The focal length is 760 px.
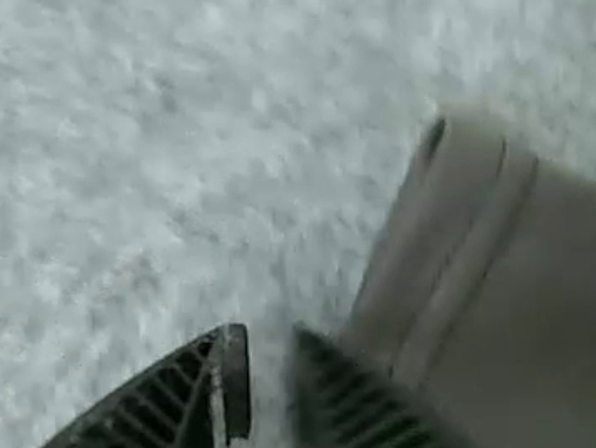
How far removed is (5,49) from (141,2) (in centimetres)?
2.4

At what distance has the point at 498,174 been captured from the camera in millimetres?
134

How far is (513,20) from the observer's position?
0.463 feet

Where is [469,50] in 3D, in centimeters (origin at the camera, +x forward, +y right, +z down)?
(14.0, 3.1, -3.2)

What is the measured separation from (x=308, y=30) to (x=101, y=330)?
65 mm

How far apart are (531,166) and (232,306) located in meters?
0.058

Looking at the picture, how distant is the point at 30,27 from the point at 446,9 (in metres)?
0.074

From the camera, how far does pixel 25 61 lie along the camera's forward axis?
0.426ft

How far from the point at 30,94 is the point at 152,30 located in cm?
2.4

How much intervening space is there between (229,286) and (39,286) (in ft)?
0.110

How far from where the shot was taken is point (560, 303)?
0.443 ft

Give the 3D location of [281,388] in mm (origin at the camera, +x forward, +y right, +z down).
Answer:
(139, -3, 30)

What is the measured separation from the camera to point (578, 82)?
14.4 cm

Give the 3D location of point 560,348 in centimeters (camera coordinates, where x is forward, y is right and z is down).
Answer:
(13.6, 4.6, 2.2)

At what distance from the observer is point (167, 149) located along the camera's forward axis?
0.438 feet

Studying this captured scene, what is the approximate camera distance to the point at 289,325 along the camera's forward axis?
0.454 ft

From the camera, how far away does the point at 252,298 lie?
0.450 ft

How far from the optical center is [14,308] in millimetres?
133
